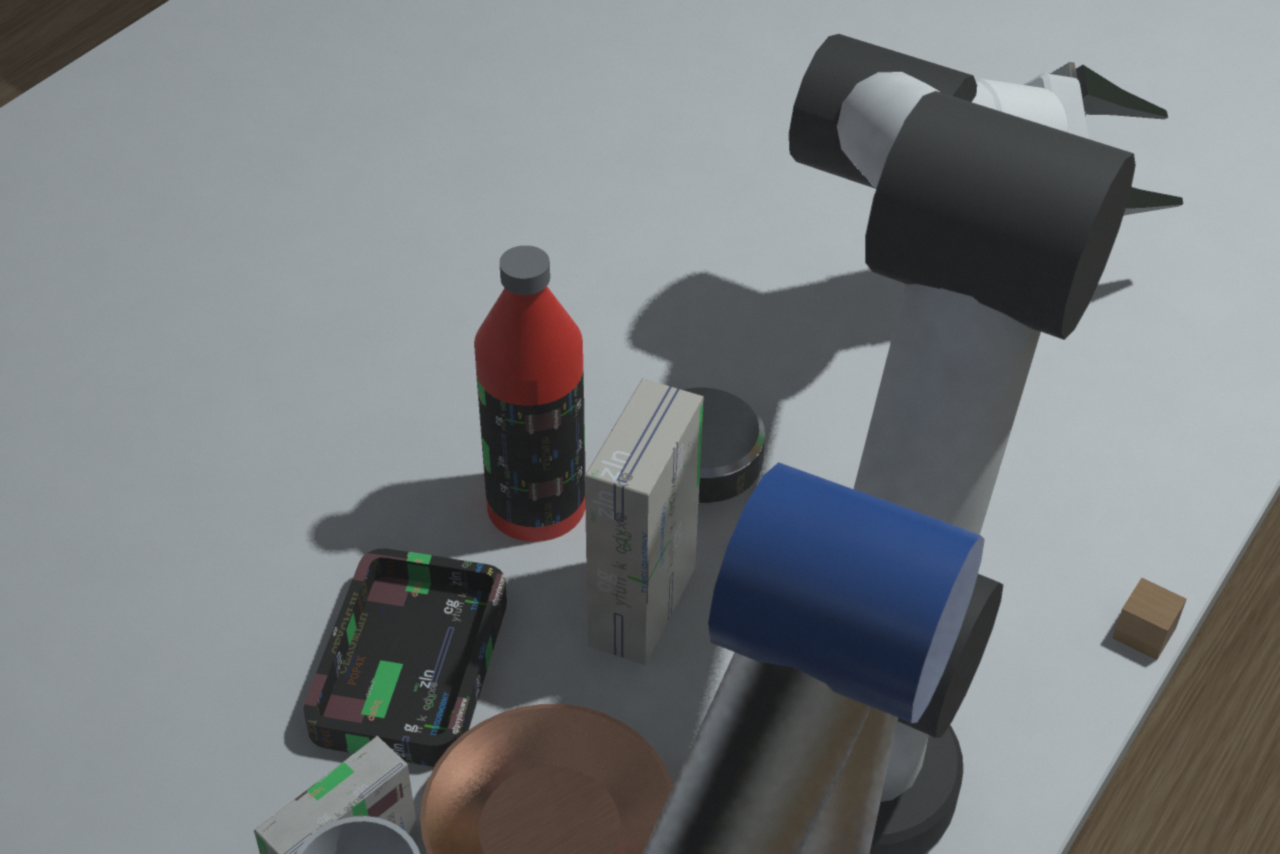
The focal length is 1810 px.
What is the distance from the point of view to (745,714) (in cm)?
73.2

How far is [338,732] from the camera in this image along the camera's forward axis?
1.076 meters

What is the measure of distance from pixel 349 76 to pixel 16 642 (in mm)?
630

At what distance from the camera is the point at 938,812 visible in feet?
3.366

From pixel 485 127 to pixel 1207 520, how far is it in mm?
673

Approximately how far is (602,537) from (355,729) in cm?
18.7

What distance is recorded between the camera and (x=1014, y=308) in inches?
32.22

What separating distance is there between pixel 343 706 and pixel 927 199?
1.678ft

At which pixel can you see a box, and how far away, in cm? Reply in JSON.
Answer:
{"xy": [642, 519], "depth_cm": 103.7}

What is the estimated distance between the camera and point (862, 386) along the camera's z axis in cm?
131.2

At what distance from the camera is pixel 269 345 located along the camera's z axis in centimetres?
133.6

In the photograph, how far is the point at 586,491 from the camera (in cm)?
104.0

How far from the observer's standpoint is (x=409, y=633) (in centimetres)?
114.9

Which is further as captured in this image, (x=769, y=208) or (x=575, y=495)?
(x=769, y=208)

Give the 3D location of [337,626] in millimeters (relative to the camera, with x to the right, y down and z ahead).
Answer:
(-189, 124, 1128)

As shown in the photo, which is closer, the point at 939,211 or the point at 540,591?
the point at 939,211

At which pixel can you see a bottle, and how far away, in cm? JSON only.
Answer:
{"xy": [531, 404], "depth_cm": 111.3}

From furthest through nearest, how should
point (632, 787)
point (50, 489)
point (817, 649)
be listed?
point (50, 489), point (632, 787), point (817, 649)

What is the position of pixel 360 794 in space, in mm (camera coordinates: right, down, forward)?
(-152, 200, 984)
